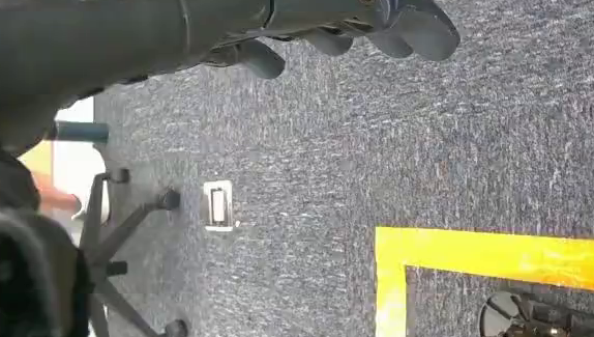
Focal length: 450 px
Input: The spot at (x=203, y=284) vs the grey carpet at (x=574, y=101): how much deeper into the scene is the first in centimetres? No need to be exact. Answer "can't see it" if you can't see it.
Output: About 61 cm.
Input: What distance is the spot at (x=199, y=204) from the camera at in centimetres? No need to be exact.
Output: About 124 cm.
